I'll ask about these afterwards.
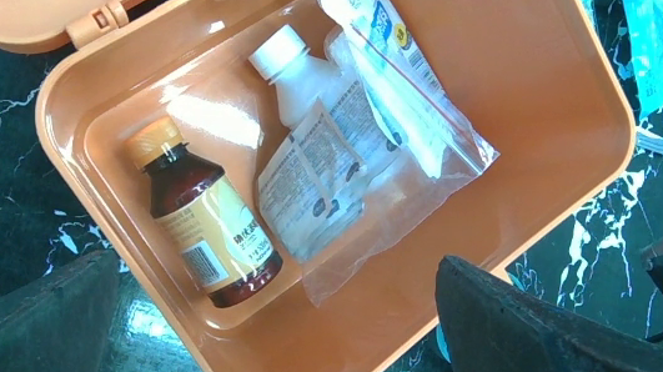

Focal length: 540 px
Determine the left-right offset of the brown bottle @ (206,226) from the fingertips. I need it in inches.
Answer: 1.4 inches to the left to line up with the brown bottle @ (206,226).
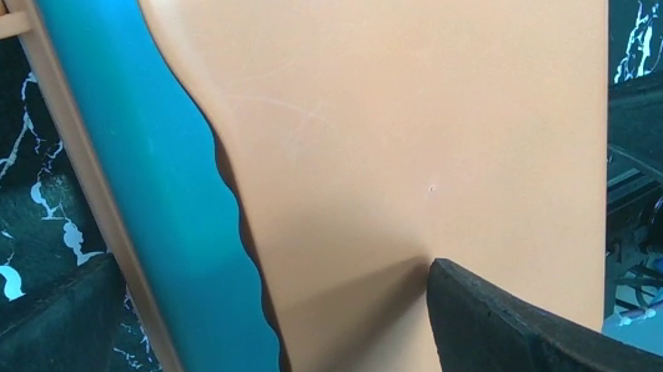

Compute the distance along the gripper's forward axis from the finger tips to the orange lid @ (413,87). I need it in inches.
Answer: 0.8 inches ahead.
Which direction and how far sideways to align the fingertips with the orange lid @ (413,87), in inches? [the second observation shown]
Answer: For the orange lid @ (413,87): 1.3 inches to the right.
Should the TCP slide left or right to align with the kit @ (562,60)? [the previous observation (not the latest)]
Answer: Going by the photo, right.
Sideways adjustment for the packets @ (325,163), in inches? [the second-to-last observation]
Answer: My estimate is 0.9 inches to the right.
